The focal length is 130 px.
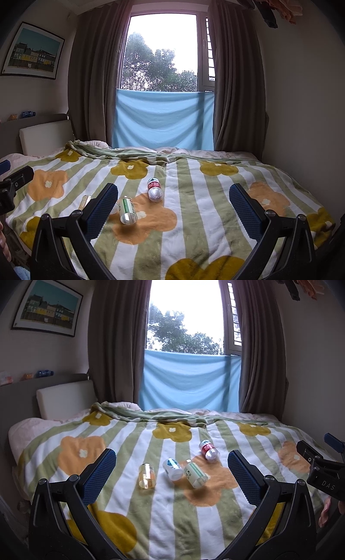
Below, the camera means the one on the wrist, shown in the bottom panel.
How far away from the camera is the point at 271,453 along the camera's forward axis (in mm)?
545

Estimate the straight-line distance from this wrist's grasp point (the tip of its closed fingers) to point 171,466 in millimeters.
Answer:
363

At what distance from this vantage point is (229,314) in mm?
1088

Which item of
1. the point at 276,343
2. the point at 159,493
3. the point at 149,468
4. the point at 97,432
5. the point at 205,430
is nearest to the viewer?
the point at 159,493

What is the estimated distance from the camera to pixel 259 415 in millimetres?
1109

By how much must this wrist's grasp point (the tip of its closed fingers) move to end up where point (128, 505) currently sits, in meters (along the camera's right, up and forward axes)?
(-0.134, -0.250, 0.186)

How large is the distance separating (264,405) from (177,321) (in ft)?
4.246

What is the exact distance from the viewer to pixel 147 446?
0.655 metres

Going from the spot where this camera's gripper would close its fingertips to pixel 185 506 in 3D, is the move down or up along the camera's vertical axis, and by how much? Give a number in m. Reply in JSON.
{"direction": "down", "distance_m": 0.258}

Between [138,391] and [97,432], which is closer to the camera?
[97,432]

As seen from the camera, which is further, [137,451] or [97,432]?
[97,432]

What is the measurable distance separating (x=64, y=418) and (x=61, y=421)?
11.2 cm

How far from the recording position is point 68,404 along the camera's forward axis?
0.790 meters

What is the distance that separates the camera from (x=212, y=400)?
1.384 meters

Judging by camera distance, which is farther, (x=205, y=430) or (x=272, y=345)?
(x=272, y=345)

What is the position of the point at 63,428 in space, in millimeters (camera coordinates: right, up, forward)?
(-604, -92, 545)

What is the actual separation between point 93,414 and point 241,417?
122.1cm

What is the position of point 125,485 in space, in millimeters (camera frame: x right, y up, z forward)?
(-165, -260, 394)

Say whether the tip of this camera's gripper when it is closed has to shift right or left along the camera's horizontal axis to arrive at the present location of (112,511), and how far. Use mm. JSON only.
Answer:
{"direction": "left", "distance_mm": 176}

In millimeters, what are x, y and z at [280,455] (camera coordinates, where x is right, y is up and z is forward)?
(579, -232, 507)

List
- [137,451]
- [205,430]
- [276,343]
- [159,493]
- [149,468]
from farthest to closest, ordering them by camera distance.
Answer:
[276,343] > [205,430] > [137,451] > [149,468] > [159,493]

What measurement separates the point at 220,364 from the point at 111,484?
1379 millimetres

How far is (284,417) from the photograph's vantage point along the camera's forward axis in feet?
3.515

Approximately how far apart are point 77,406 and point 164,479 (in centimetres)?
93.0

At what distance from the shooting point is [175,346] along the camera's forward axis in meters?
1.268

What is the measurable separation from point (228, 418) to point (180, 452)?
0.595 metres

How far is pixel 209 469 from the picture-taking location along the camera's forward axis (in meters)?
0.506
